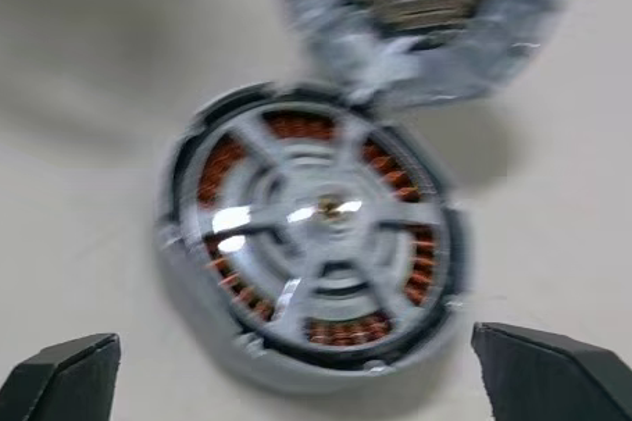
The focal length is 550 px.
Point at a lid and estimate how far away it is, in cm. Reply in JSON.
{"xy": [409, 29], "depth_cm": 16.9}
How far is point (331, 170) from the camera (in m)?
0.166
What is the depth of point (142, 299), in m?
0.158
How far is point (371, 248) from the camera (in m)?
0.160
